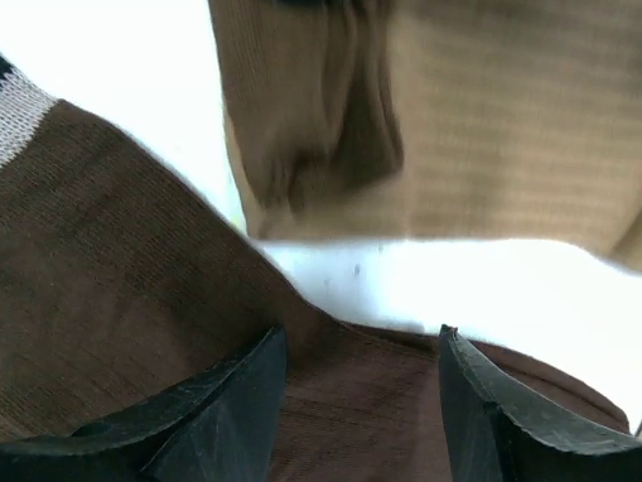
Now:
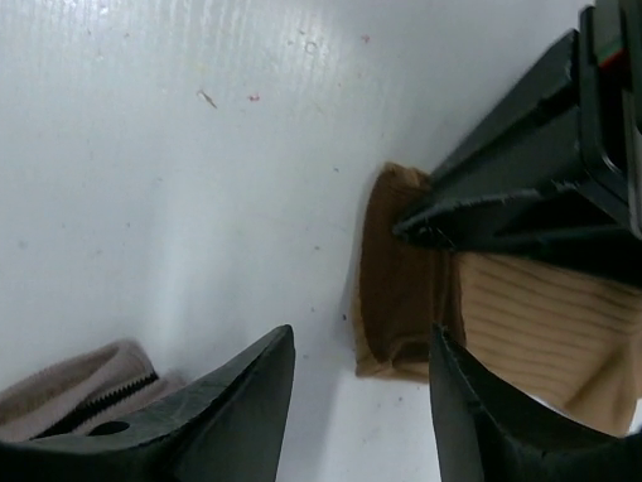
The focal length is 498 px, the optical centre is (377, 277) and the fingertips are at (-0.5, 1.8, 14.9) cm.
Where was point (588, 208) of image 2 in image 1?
out of view
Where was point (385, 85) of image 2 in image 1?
out of view
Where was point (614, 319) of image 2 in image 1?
out of view
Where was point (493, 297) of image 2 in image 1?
[461, 85]
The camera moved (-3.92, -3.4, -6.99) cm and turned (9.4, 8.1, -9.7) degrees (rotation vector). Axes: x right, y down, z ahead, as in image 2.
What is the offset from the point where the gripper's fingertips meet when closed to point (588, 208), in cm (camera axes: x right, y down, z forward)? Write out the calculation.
Match in image 1: out of view, so can't triangulate
Estimated depth ≈ 13.5 cm
Right of the camera = (x − centre x) × depth ÷ focal length = (588 − 377) × 13.5 ÷ 498 = 5.7 cm
Down from the camera = (y − centre y) × depth ÷ focal length = (208 − 277) × 13.5 ÷ 498 = -1.9 cm
Offset = (right, down, depth) − fingertips = (5.7, -1.9, 13.5) − (-0.5, 1.8, 14.9) = (6.2, -3.7, -1.4) cm
Between the fingers? no
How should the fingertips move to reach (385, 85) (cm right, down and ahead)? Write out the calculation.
Match in image 1: out of view, so can't triangulate
Estimated depth ≈ 17.4 cm
Right of the camera = (x − centre x) × depth ÷ focal length = (385 − 377) × 17.4 ÷ 498 = 0.3 cm
Down from the camera = (y − centre y) × depth ÷ focal length = (85 − 277) × 17.4 ÷ 498 = -6.7 cm
Offset = (right, down, depth) − fingertips = (0.3, -6.7, 17.4) − (-0.5, 1.8, 14.9) = (0.8, -8.5, 2.5) cm
Between the fingers? no
